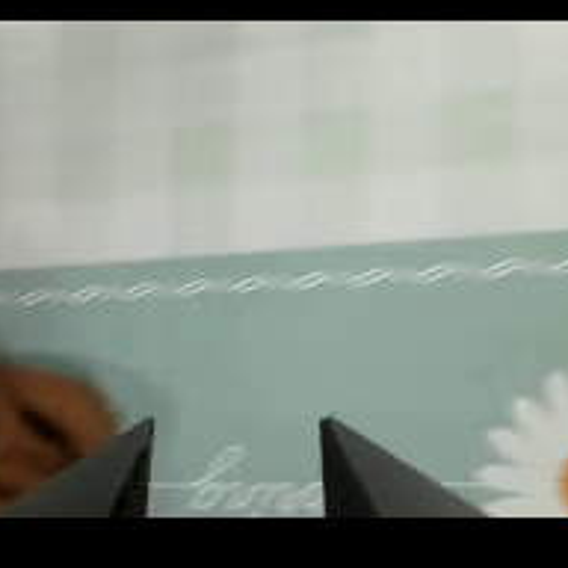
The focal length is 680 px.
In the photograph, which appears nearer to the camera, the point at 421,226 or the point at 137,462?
the point at 137,462

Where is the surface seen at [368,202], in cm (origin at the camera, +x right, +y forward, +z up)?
(4.9, 40.5, 4.8)

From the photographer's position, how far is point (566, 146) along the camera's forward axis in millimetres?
386

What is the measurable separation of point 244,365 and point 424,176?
153 millimetres

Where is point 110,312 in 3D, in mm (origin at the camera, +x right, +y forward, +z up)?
(-110, 425, -18)

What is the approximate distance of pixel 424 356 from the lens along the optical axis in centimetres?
39.1

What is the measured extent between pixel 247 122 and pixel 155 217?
82mm

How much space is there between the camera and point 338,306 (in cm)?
40.3

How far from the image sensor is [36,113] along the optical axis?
17.46 inches

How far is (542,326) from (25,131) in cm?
34.3

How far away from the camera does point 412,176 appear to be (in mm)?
401

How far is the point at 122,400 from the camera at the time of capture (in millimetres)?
418

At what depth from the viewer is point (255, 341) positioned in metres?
0.409

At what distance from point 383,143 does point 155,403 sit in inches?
8.21

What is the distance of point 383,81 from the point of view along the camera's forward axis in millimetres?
407

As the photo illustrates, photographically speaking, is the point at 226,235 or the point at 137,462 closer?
the point at 137,462

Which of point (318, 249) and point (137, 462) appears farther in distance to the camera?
point (318, 249)

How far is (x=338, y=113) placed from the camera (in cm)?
41.1

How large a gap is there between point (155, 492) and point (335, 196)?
211 mm

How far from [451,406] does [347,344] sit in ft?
0.219

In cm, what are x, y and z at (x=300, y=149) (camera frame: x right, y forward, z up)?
(1.0, 41.3, 8.1)
